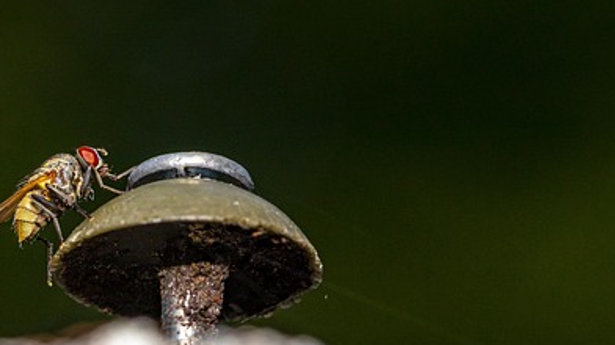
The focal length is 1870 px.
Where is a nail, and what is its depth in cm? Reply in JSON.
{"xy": [187, 250], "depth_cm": 8.5}
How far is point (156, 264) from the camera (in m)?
0.087
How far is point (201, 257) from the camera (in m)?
0.086
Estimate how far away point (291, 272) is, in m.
0.087
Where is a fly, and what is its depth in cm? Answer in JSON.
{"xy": [50, 196], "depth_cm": 10.1}
